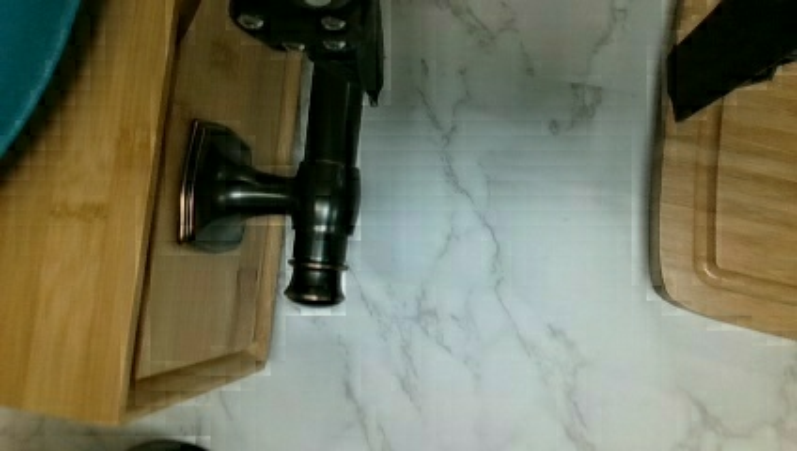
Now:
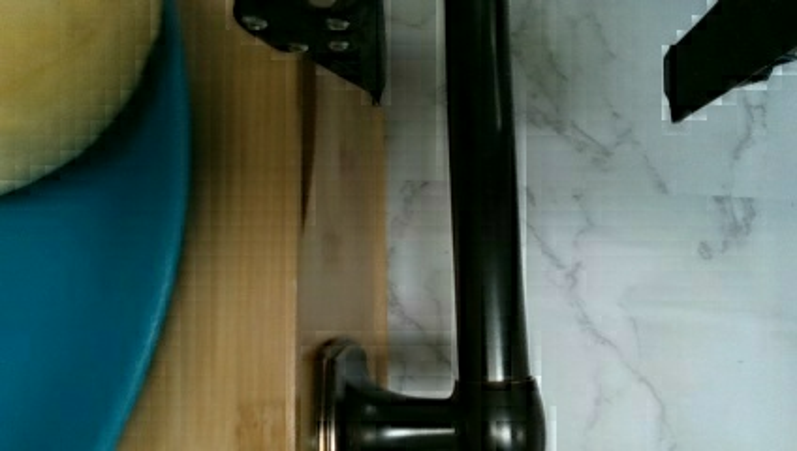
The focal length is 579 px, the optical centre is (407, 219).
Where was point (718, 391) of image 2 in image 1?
[544, 240]
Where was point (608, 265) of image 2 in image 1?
[476, 131]
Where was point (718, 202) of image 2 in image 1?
[574, 88]
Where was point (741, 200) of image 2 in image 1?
[592, 88]
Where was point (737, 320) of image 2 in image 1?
[569, 185]
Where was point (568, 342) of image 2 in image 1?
[434, 189]
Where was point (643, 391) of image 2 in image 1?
[485, 233]
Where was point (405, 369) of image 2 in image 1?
hidden
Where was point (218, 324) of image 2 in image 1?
[110, 72]
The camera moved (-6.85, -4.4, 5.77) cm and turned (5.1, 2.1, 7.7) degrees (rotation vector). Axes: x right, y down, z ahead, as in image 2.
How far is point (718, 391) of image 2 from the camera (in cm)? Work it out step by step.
Match in image 1: (544, 240)
Lens distortion: small
Corrected for the turn = (544, 240) rotated by (-5.1, -2.1, -7.7) degrees = (528, 274)
Disparity in x = 528 - 718 = -190 px
Pixels from centre = 528 - 407 = 121 px
Depth = (focal length * move right - pixels from centre * move ahead) / disparity = (579 * (-6.85) - 121 * 5.77) / (-190) = (-3966.15 - 698.17) / (-190) = -4664.32 / (-190) = 24.5 cm
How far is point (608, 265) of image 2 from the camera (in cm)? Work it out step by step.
Match in image 1: (476, 131)
Lens distortion: small
Corrected for the turn = (476, 131) rotated by (-5.1, -2.1, -7.7) degrees = (445, 176)
Disparity in x = 445 - 608 = -163 px
Pixels from centre = 445 - 407 = 38 px
Depth = (focal length * move right - pixels from centre * move ahead) / disparity = (579 * (-6.85) - 38 * 5.77) / (-163) = (-3966.15 - 219.26) / (-163) = -4185.41 / (-163) = 25.7 cm
